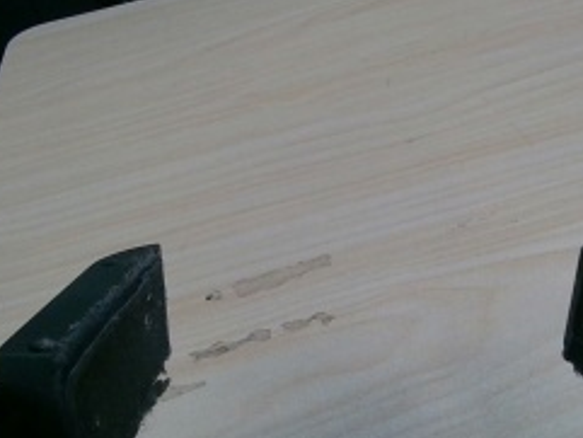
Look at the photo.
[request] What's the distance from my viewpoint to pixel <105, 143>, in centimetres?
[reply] 29.1 cm, roughly.
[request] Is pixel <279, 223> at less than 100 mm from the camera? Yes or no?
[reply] No
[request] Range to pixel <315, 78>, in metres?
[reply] Pixel <315, 78> sits about 0.300 m away.
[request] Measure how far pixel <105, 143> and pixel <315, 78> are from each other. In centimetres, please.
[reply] approx 12.1 cm
